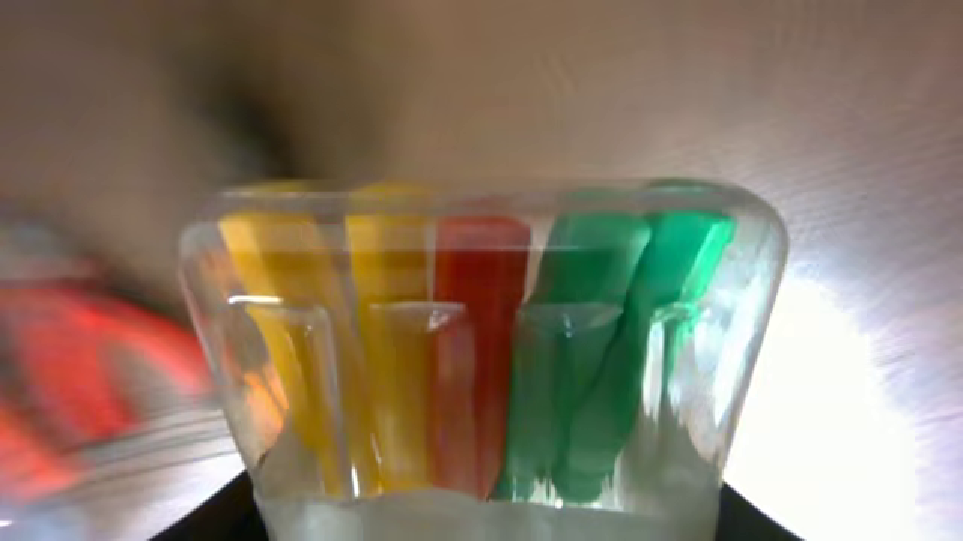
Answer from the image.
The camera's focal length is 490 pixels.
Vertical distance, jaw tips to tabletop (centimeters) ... 9.1
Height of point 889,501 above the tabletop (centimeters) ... 0.0
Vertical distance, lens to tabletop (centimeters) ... 16.4
